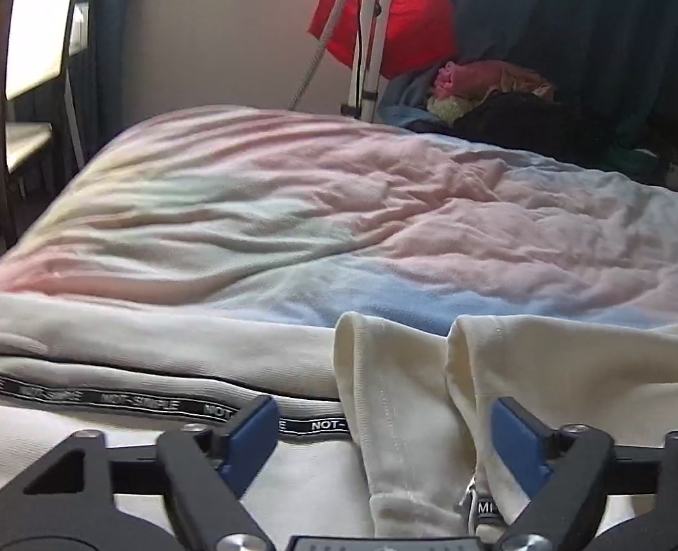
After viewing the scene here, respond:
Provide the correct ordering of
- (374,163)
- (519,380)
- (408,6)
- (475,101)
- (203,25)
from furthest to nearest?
(203,25) → (475,101) → (408,6) → (374,163) → (519,380)

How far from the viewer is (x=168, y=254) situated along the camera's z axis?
0.375 meters

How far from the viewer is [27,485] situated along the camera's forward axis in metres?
0.071

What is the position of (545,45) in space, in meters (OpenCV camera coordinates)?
(0.691, -0.800, 1.430)

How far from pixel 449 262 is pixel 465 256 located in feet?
0.095

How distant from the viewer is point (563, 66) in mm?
1459

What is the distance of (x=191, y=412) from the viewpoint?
0.224m

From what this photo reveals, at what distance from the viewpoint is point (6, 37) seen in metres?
0.845

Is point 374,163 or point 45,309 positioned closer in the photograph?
point 45,309

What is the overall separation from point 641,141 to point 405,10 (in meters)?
0.785

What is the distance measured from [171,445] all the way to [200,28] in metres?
1.789

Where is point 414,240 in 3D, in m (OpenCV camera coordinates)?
(0.073, -0.034, 0.465)

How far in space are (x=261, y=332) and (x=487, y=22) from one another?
148.4 centimetres

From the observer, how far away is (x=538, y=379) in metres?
0.252

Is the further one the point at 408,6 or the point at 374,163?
the point at 408,6

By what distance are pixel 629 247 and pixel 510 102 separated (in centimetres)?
73.2

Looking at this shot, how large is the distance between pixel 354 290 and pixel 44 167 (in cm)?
171.8

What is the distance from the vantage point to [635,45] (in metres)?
1.364

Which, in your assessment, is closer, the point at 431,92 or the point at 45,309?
the point at 45,309

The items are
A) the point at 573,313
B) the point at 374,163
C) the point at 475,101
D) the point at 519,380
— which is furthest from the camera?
the point at 475,101

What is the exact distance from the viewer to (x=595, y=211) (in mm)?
579

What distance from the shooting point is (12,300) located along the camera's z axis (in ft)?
0.861

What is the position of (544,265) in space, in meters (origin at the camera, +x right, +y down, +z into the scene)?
(0.205, -0.011, 0.457)
